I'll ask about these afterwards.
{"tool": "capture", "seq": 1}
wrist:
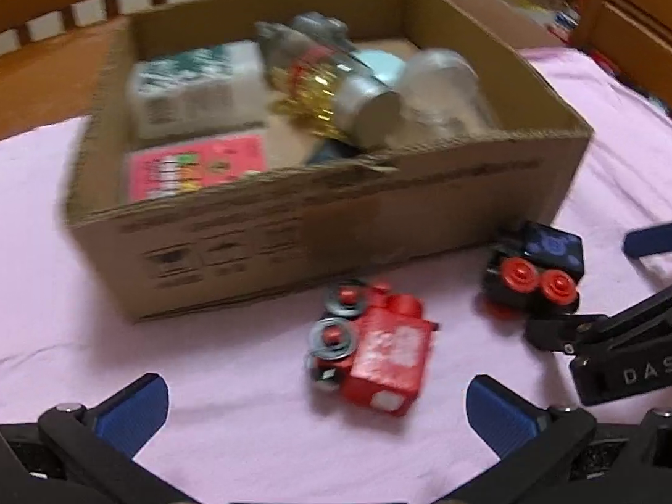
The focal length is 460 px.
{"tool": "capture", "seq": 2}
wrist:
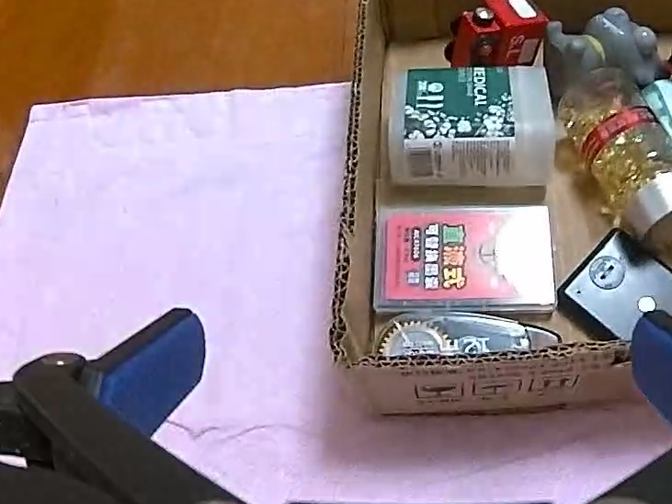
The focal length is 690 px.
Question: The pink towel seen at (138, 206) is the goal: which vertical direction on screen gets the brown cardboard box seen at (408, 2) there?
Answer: down

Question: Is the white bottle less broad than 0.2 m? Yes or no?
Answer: yes

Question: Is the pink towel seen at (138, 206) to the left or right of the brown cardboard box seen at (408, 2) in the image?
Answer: left

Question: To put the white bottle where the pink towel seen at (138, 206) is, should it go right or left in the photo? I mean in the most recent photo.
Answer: left

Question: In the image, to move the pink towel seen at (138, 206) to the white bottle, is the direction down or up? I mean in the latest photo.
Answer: up

